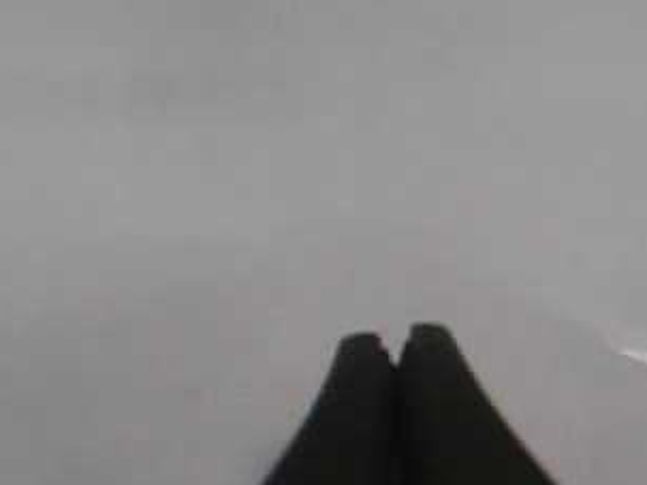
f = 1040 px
What depth would a depth sensor at the camera report for the surface at x=246, y=135 (cm)? Round it. Leave out the unit.
18
how far away is the surface at x=54, y=261 from the surface at x=272, y=396
In cm, please. Round it. Leave out the unit.
4
Given the surface at x=423, y=483 and the surface at x=54, y=261, return the one closer to the camera.
surface at x=423, y=483
What's the distance to the surface at x=161, y=464 from the camera position (cm)? Round it. Leave out the unit.
18
So how far away from us is the surface at x=425, y=270 in this picture (cm)? Round it. Leave out the unit.
17
Can you tell how far the surface at x=560, y=336 is from the camera (cm)? Round it. Leave out the unit.
17
